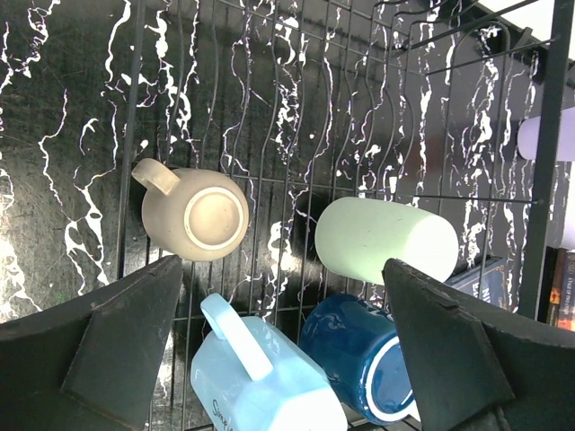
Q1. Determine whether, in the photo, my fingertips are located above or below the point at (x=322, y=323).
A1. above

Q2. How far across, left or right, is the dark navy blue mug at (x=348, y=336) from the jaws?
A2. 50 mm to the right

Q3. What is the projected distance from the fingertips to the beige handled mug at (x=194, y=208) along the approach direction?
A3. about 62 mm

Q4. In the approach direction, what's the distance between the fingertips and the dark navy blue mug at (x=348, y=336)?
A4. about 30 mm

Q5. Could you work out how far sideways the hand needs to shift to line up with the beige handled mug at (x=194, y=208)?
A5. 56 mm to the left

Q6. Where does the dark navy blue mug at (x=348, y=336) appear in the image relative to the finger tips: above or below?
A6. below

